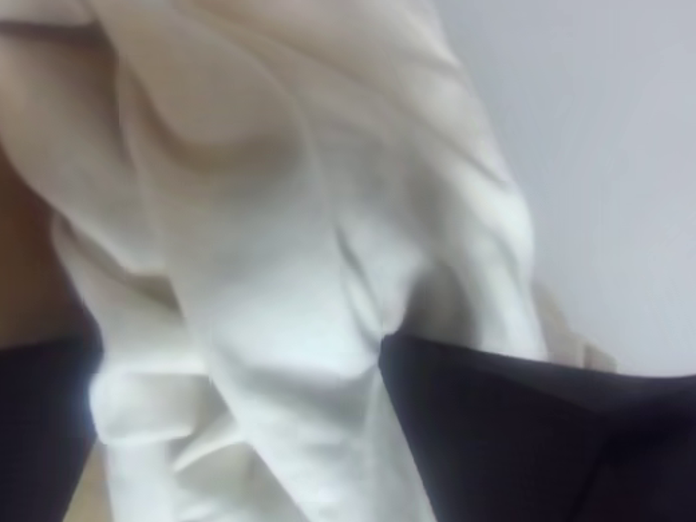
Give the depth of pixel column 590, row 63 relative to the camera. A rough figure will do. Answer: The depth is 31 cm.
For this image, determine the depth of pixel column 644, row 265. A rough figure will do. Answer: The camera is 40 cm from pixel column 644, row 265.
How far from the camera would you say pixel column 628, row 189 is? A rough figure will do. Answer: I'd estimate 37 cm.
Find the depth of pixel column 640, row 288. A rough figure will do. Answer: About 40 cm.
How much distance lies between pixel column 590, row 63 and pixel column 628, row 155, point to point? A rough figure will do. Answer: I'd say 10 cm.
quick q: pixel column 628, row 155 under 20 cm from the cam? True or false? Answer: False
